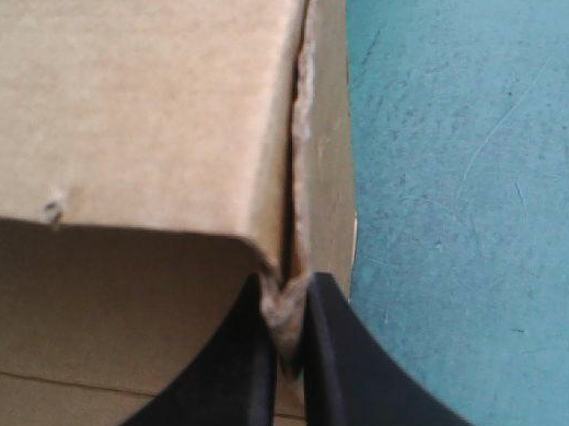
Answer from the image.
Compare the depth of the spot at pixel (215, 378) and the spot at pixel (554, 303); which is closer to the camera? Reply in plain English. -> The spot at pixel (215, 378) is closest.
Let me check the distance from the spot at pixel (513, 336) to the spot at pixel (215, 378). Reply in plain English. -> Approximately 19.9 cm.
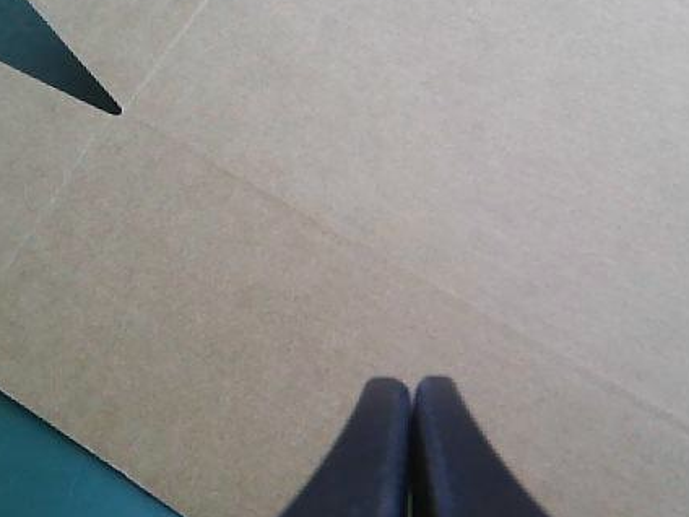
Compare the depth of the spot at pixel (47, 335) and the spot at pixel (447, 408); which is closer to the camera? Reply in plain English. -> The spot at pixel (447, 408) is closest.
Let me check the distance from the spot at pixel (62, 369) to the spot at pixel (60, 374). Reply in plain English. -> Approximately 0.2 cm.
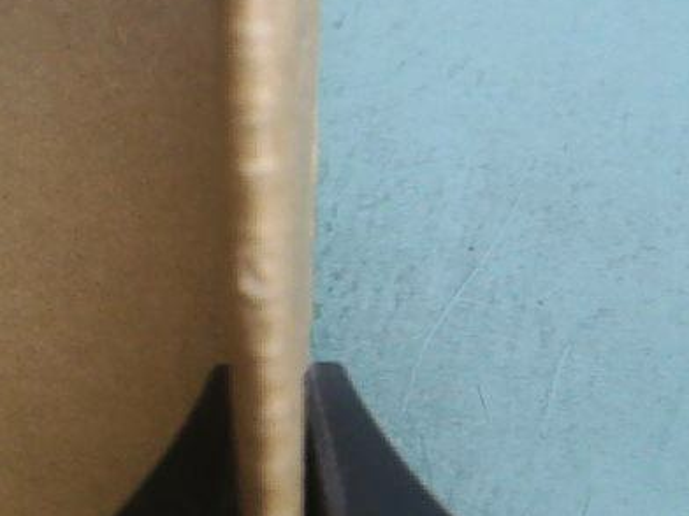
Let me check the distance from the spot at pixel (601, 83) to the spot at pixel (361, 262). Reply in plain English. -> Approximately 12.1 cm.
